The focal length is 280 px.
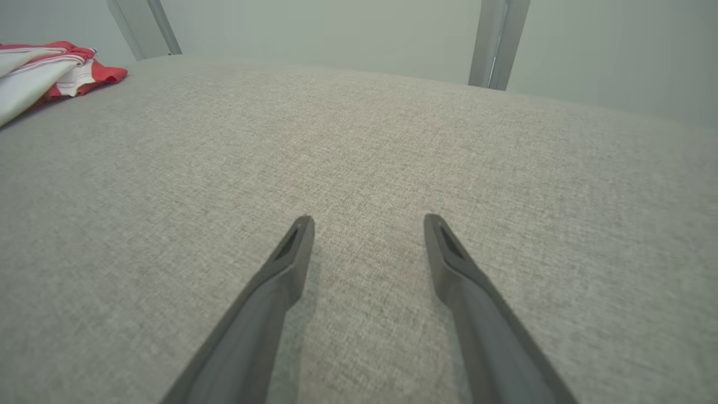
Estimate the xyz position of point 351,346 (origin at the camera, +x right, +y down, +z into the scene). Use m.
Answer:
(-0.002, 0.045, 0.085)

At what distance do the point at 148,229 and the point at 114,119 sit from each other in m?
0.174

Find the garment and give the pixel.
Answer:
(33,73)

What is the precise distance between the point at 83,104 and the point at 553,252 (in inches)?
16.35

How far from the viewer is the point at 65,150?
196 millimetres

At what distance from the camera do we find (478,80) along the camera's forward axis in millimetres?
515

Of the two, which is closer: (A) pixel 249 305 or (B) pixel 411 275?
(A) pixel 249 305

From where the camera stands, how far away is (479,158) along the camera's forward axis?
15.1 cm

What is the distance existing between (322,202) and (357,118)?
88mm

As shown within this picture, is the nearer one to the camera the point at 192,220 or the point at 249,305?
the point at 249,305

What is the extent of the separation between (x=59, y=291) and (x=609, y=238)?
22.6cm

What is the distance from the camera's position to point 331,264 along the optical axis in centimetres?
10.9

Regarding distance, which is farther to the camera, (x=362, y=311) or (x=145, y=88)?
(x=145, y=88)

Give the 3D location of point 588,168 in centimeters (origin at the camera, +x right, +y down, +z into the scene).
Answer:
(11.9, -1.7, 13.9)

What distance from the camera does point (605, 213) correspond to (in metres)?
0.116

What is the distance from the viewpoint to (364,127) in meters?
0.185

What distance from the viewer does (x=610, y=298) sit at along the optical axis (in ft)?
0.294

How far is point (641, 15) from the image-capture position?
34.7cm
